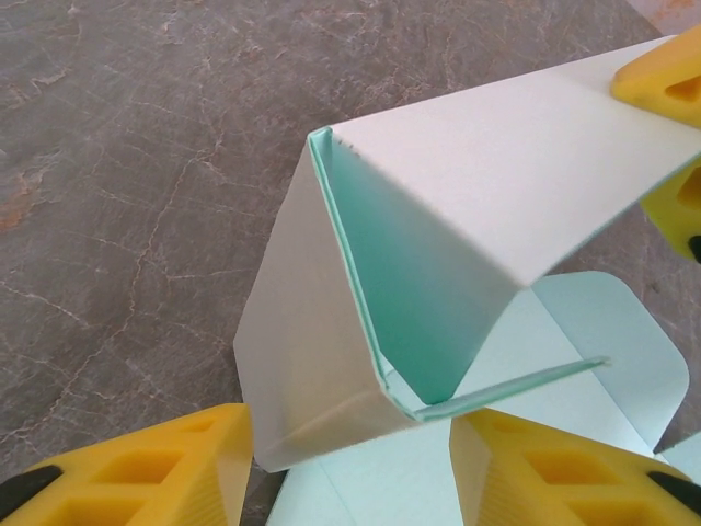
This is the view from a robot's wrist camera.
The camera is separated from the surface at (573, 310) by 8.9 in.
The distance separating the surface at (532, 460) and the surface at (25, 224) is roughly 6.6 in.
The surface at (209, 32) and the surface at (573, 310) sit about 9.3 in from each other.
